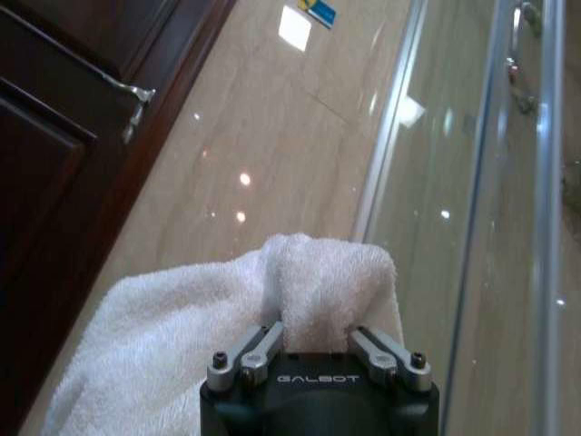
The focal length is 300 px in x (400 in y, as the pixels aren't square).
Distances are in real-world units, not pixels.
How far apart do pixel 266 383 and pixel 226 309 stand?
79mm

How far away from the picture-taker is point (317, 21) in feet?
3.187

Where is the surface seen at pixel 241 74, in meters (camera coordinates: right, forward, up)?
(-0.154, 0.845, 0.317)

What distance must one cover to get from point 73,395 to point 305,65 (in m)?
0.879

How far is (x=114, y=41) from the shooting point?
875 mm

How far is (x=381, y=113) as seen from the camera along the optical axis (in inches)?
37.12

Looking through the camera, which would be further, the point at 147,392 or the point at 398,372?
the point at 147,392

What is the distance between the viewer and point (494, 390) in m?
0.320

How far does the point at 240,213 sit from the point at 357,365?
0.643 meters

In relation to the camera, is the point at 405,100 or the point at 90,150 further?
the point at 405,100

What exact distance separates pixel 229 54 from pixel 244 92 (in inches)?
4.02

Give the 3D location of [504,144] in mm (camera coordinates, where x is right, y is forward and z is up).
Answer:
(309, 429, 84)

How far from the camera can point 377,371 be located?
0.125 meters

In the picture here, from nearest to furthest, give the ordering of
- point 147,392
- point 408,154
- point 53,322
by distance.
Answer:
point 147,392 → point 53,322 → point 408,154

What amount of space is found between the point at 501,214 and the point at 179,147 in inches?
27.20

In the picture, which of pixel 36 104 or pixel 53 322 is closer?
pixel 53 322

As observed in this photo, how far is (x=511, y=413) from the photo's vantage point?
30.5 centimetres

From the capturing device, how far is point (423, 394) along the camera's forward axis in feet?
0.390

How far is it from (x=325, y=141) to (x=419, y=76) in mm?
399

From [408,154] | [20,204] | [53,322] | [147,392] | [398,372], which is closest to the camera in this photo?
[398,372]

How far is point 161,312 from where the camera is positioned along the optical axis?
205mm

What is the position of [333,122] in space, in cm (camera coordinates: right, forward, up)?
(12.0, 89.4, 22.7)

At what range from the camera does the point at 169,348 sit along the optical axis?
0.597 ft
